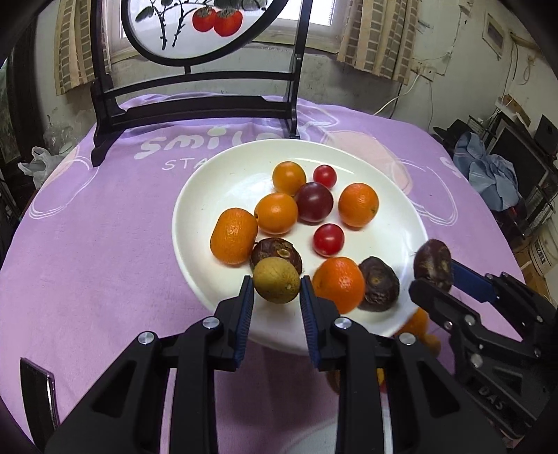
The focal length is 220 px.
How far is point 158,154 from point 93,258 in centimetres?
18.0

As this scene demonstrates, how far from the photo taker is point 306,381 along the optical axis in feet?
0.429

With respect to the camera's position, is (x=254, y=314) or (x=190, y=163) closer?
(x=254, y=314)

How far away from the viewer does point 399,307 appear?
14.7 cm

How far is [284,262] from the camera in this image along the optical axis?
117 millimetres

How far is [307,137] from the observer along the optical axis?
1.125 feet

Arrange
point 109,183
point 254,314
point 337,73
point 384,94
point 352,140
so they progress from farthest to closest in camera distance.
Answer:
point 384,94 > point 337,73 > point 352,140 > point 109,183 > point 254,314

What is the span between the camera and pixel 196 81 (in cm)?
74.8

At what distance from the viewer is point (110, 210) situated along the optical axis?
20.4 cm

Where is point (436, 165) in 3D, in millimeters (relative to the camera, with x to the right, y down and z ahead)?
(338, -136, 344)

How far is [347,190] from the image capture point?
20.2 centimetres

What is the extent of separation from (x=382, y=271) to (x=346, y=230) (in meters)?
0.069

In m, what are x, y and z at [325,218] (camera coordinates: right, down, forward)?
(0.050, -0.012, 0.210)

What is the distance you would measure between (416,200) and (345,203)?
15.6 cm

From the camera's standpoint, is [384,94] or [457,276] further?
[384,94]

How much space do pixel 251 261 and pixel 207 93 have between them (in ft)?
1.465

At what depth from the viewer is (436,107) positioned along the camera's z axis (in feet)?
2.705
